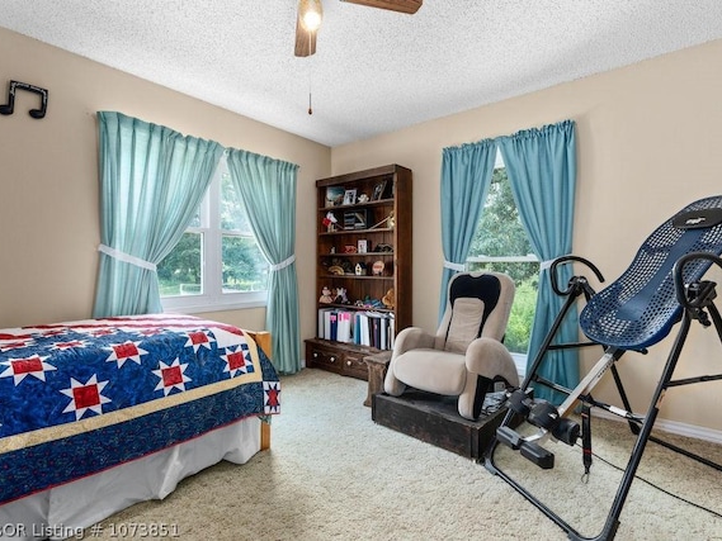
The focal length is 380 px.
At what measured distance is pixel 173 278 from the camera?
10.3 ft

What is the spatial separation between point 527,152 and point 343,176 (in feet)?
5.91

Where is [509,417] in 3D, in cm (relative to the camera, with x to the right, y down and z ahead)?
(85, 85, 217)

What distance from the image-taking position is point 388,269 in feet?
12.9

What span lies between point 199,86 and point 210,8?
1.03 m

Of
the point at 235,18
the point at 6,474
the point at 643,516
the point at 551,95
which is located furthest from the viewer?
the point at 551,95

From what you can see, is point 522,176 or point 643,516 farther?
point 522,176

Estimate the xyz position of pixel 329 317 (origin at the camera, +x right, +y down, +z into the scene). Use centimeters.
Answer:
(-35, 52, 411)

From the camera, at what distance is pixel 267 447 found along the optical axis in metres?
2.28

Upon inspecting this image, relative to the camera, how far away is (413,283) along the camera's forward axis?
3833mm

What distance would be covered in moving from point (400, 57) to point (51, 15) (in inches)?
83.2

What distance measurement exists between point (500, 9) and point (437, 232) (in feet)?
6.30

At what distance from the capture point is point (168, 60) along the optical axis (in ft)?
8.56

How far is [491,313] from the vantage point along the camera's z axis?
271 centimetres

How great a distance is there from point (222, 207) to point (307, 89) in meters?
1.31

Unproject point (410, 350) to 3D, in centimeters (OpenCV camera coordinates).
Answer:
(35, 57, 269)

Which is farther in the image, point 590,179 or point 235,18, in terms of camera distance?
point 590,179

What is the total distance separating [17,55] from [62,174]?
733mm

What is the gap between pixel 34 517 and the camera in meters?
1.48

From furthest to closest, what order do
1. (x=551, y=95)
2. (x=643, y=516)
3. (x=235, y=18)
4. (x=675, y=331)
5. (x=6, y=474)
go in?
(x=551, y=95) > (x=675, y=331) > (x=235, y=18) > (x=643, y=516) > (x=6, y=474)

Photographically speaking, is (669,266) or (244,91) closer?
(669,266)

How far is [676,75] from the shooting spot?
8.30ft

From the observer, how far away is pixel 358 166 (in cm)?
430
